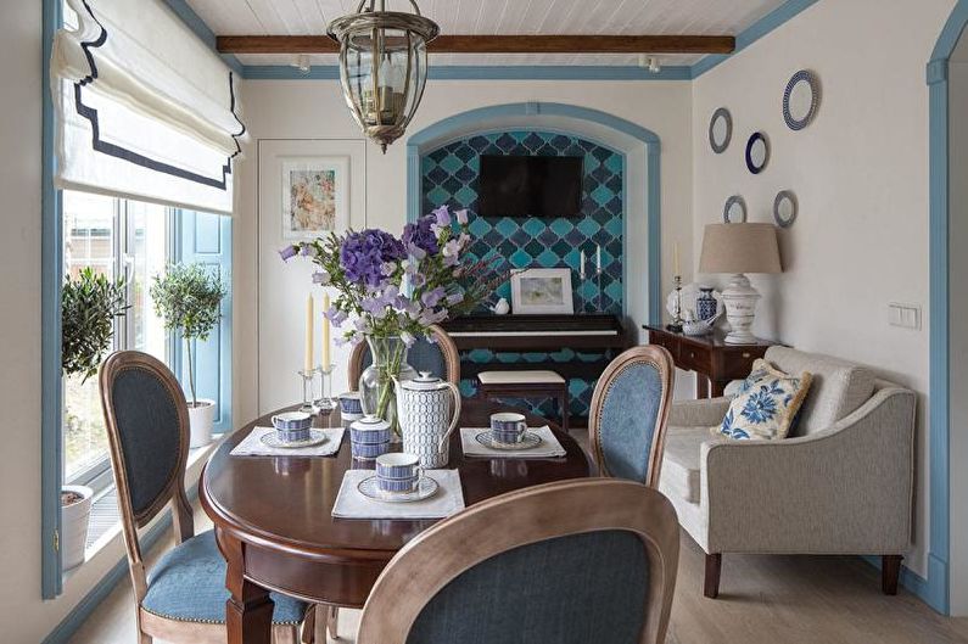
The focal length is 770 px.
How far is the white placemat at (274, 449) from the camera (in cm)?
200.0
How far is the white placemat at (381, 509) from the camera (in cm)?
152.2
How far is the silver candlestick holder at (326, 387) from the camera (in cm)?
253.3
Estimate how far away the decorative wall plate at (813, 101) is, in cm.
379.1
